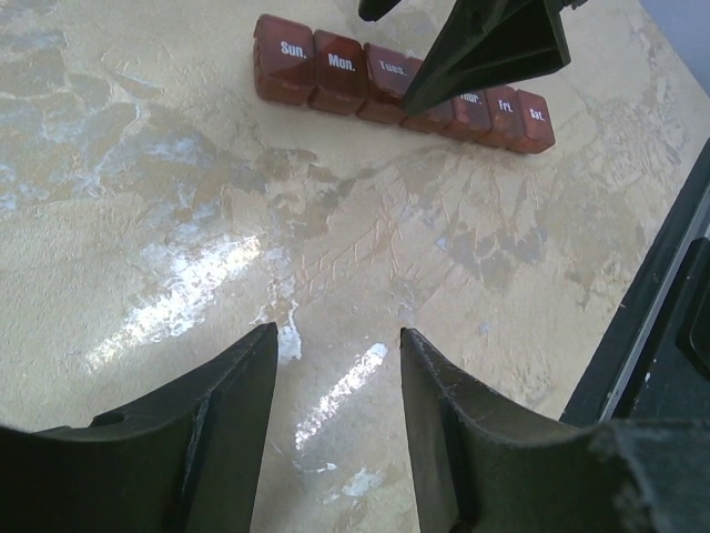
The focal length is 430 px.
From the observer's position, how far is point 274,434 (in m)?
0.18

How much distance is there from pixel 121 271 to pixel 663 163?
1.463 feet

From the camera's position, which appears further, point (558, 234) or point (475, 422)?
point (558, 234)

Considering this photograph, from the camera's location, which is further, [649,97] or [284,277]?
[649,97]

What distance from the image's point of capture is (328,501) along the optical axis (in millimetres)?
182

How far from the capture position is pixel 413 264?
0.24 m

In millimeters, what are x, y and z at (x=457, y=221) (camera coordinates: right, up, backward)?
(57, 29, -260)

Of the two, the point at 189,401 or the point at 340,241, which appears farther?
the point at 340,241

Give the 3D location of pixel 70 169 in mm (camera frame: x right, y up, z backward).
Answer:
(-119, 41, -175)

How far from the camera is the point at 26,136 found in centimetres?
17.1

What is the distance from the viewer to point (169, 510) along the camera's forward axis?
0.06 metres

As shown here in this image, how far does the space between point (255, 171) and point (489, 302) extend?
14.9cm

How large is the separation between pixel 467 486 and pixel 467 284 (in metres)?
0.19

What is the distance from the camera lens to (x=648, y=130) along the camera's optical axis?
398mm

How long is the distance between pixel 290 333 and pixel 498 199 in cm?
16.7

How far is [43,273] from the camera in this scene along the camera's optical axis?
16.1 cm

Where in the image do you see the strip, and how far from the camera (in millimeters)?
(333,72), 219 millimeters

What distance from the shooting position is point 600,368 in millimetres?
281
